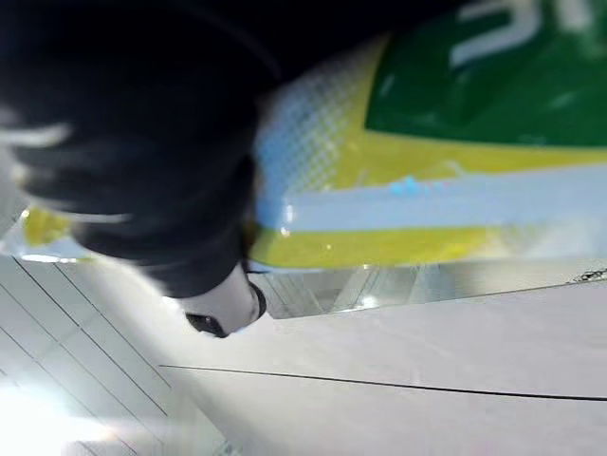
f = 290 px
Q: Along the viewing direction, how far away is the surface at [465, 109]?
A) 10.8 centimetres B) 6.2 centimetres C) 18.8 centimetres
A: B
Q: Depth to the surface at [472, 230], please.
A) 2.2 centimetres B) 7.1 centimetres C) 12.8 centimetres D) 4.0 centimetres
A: B
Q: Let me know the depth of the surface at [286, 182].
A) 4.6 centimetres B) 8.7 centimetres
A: B
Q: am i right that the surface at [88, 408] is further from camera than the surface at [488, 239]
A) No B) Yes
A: B
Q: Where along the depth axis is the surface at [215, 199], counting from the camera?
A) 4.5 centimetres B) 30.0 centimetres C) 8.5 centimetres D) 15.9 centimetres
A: C
